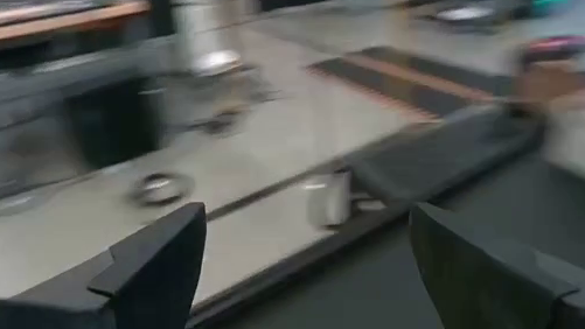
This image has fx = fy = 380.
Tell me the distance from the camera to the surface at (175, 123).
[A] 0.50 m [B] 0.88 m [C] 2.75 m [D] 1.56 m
C
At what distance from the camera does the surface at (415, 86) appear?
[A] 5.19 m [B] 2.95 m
B
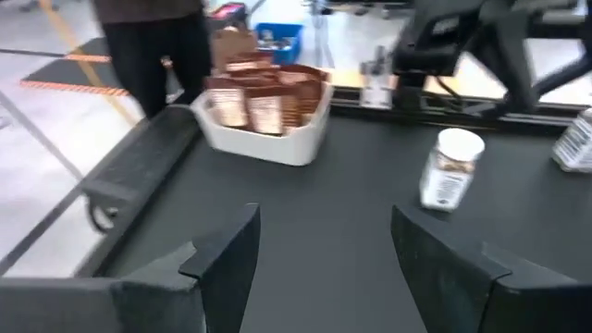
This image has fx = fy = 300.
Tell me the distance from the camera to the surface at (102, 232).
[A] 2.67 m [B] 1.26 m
B
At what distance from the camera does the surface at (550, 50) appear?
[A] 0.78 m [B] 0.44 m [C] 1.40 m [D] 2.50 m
D
